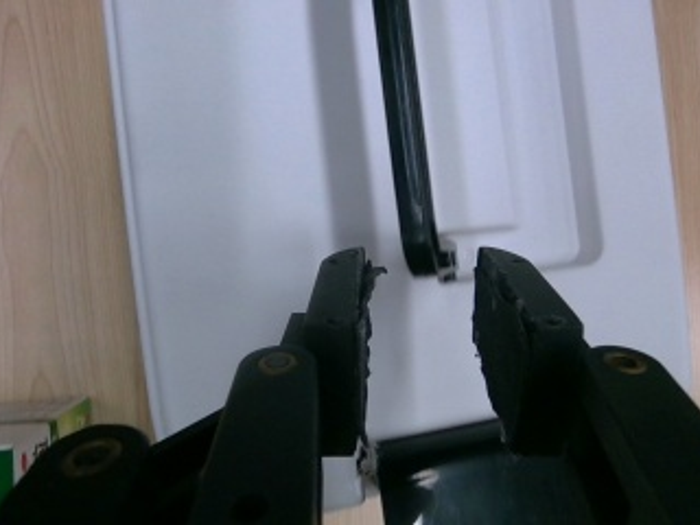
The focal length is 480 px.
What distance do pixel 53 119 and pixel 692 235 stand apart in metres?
0.411

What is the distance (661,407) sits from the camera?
0.190 feet

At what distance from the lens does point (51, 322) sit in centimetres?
26.0

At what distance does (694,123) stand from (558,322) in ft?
1.152

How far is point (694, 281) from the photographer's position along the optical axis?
1.055 feet

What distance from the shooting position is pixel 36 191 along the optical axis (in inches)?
10.25

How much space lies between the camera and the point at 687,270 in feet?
1.053

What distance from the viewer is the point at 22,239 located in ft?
0.849

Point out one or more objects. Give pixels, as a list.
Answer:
- handle (403, 121)

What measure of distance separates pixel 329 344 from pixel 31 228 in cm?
24.7

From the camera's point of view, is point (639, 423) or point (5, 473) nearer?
point (639, 423)

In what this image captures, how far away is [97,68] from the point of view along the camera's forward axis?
267 mm

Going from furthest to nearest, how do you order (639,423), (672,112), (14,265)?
(672,112)
(14,265)
(639,423)

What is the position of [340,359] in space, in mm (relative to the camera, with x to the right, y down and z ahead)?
(-1, 15, 76)

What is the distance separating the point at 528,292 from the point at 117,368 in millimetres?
245

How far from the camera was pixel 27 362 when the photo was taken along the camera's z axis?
0.844ft

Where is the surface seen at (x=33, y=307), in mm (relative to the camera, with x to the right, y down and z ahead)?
(-164, 23, 258)

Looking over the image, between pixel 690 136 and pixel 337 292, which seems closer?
pixel 337 292
